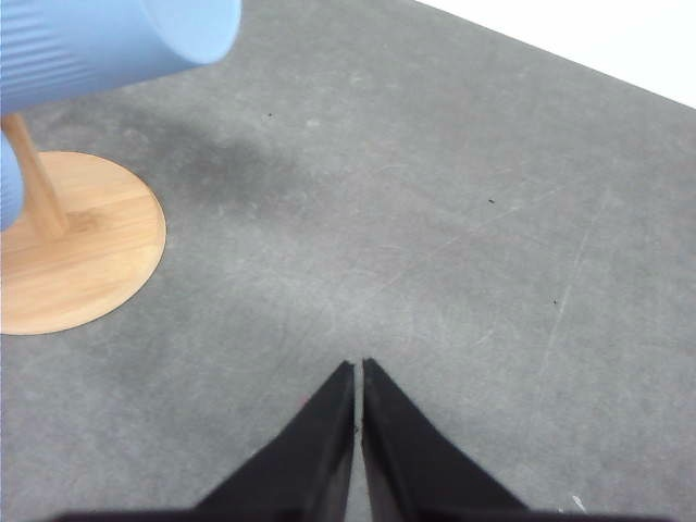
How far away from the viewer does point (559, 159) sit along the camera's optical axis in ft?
1.71

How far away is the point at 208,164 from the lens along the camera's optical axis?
42.0 centimetres

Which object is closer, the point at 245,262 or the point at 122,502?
the point at 122,502

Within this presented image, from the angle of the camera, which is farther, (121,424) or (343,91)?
(343,91)

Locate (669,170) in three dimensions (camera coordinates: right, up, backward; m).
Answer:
(0.348, 0.100, -0.552)

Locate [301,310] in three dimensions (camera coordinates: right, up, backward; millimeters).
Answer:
(-41, -38, -365)

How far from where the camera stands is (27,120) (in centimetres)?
40.6

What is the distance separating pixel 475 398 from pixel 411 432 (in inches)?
11.35

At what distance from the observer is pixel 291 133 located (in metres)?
0.46

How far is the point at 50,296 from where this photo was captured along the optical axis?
31.8 centimetres

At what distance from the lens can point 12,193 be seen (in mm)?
203

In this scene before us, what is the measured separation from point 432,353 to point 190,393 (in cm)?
17.2

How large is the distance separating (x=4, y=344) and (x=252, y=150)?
23.6 cm

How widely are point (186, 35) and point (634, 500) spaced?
38.9 centimetres

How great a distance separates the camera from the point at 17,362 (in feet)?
1.00

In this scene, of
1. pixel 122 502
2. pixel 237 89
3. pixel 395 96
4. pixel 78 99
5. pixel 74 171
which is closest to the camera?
pixel 122 502

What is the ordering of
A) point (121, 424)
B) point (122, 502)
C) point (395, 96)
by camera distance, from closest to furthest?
point (122, 502) < point (121, 424) < point (395, 96)

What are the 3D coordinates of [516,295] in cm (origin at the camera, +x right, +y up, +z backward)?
(13.3, -3.0, -41.4)

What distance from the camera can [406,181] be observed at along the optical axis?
18.08 inches

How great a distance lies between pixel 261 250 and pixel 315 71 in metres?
0.23

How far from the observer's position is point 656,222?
50.0 cm

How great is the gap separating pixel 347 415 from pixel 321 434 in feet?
0.05

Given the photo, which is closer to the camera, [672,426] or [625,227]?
[672,426]
